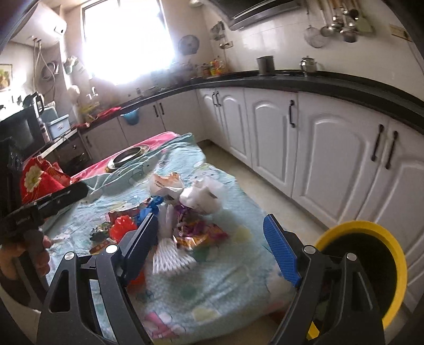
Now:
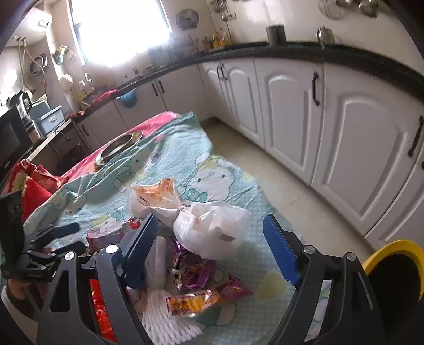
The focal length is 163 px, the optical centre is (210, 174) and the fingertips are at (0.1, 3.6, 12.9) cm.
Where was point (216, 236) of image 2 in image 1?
[206, 192]
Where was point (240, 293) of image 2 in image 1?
[221, 234]
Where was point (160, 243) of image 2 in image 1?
[170, 208]
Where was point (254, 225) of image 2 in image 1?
[232, 200]
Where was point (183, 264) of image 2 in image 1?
[185, 219]
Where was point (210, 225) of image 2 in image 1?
[203, 186]
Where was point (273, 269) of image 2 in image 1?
[244, 225]
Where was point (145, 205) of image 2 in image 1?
[160, 186]
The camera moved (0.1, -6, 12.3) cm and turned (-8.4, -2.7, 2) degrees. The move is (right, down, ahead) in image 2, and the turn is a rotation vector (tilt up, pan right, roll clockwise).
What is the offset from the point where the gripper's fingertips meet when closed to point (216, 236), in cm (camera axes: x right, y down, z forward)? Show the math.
Match in image 1: (206, 192)
Lens distortion: small
Corrected for the turn = (206, 192) rotated by (8.4, 2.7, -2) degrees = (214, 168)
Parallax in y = 168 - 236 = -68 px
Pixels from centre = 168 - 174 = -6 px
Depth = (focal length · move down - pixels from centre · move ahead) / parallax = (163 · (-6) - (-6) · 12.3) / (-68) = (-978 - (-73.8)) / (-68) = -904.2 / (-68) = 13.3 cm
Right of the camera ≈ 0.5 cm
Down from the camera ≈ 5.3 cm
Offset = (right, down, depth) - fingertips = (0.5, 5.3, 13.3) - (0.1, 3.6, 12.9) = (0.4, 1.7, 0.4) cm
Would the fingertips close on that exact spot? maybe
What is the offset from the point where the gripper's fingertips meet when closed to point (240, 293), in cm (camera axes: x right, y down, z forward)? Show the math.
Match in image 1: (221, 234)
Lens distortion: too large to triangulate
Depth by eye ≈ 12.6 cm
Right of the camera ≈ 2.9 cm
Down from the camera ≈ 11.6 cm
Offset = (right, down, depth) - fingertips = (2.9, 11.6, 12.6) - (0.1, 3.6, 12.9) = (2.8, 8.0, -0.3) cm
Would the fingertips close on that exact spot? no
